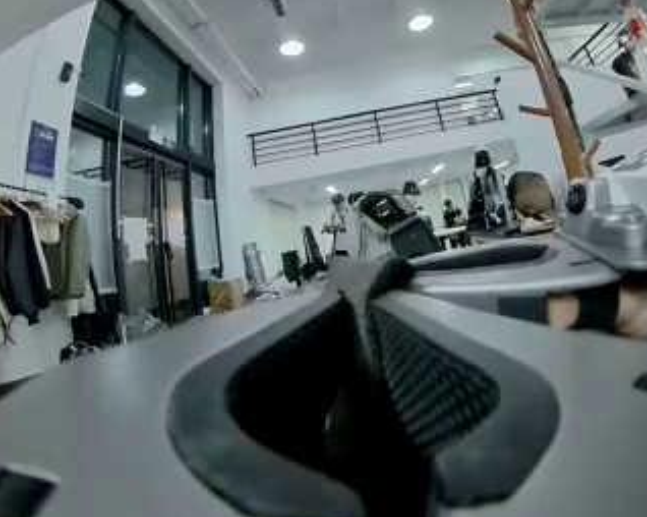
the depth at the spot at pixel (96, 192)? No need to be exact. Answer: ~382cm
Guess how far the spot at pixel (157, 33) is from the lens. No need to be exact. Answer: ~461cm
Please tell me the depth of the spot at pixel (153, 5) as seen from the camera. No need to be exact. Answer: ~390cm
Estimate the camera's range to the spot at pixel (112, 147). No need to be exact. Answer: ~404cm
